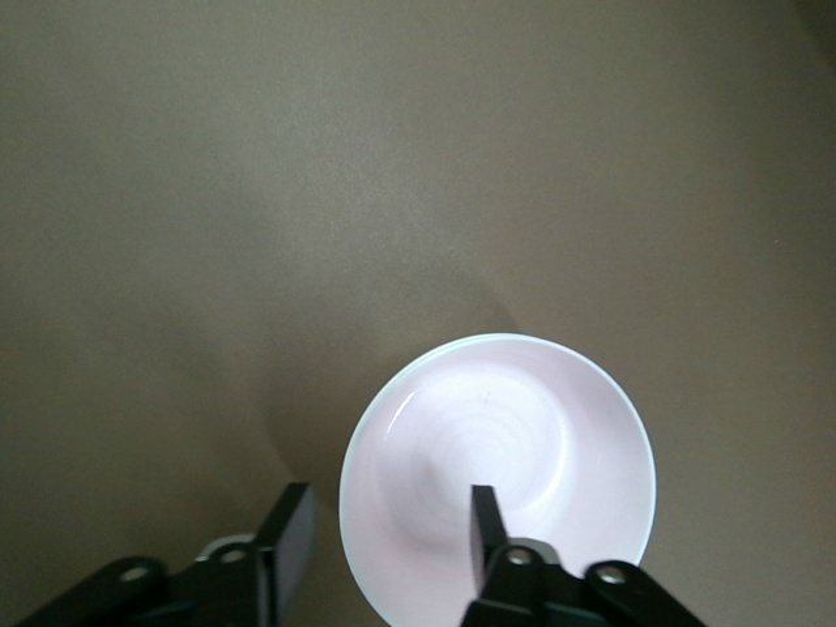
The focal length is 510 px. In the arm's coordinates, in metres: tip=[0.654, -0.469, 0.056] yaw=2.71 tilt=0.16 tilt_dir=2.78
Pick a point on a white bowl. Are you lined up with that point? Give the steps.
White bowl: at (515, 414)
Going straight down, the gripper lands at: (379, 460)
Gap right in the image ≈ 0.059 m
Gap up in the image ≈ 0.016 m
Image right, in the arm's axes = (cos(yaw), sin(yaw)) = (cos(2.71), sin(2.71)) = (-0.908, 0.418)
Image up, in the arm's axes = (-sin(yaw), cos(yaw)) = (-0.418, -0.908)
Move = gap right × image right + gap up × image up = 0.059 × (-0.908, 0.418) + 0.016 × (-0.418, -0.908) = (-0.060, 0.010) m
Target = tip + move = (0.654, -0.469) + (-0.060, 0.010) = (0.594, -0.459) m
Distance to move = √((-0.060)² + 0.010²) = 0.061 m
Lined up (within 0.02 m)? 0.061 ≥ 0.02, so no
